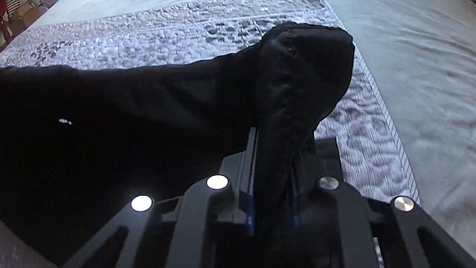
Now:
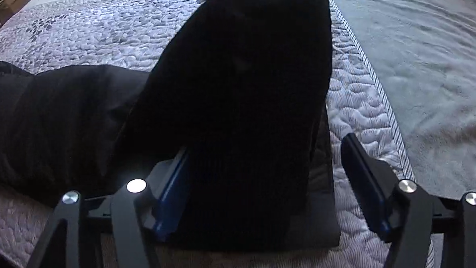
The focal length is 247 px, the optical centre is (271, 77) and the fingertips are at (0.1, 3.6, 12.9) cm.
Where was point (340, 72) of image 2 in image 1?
[362, 140]
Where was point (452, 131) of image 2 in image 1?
[475, 201]
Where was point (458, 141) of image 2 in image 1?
out of view
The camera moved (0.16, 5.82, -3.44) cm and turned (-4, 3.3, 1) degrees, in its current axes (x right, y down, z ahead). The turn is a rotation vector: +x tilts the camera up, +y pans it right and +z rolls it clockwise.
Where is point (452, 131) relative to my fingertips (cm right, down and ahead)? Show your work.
Same point in image 1: (475, 201)
Lens distortion: too large to triangulate
Estimated depth ≈ 23.6 cm
Right of the camera ≈ 22.1 cm
Down from the camera ≈ 6.6 cm
Offset = (right, down, depth) − fingertips = (22.1, 6.6, 23.6) − (0.1, 3.6, 12.9) = (22.0, 3.0, 10.7) cm
Between the fingers? no
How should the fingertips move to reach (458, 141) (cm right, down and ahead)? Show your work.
Same point in image 1: out of view, so can't triangulate
Estimated depth ≈ 22.7 cm
Right of the camera ≈ 22.6 cm
Down from the camera ≈ 7.8 cm
Offset = (right, down, depth) − fingertips = (22.6, 7.8, 22.7) − (0.1, 3.6, 12.9) = (22.5, 4.2, 9.8) cm
Between the fingers? no
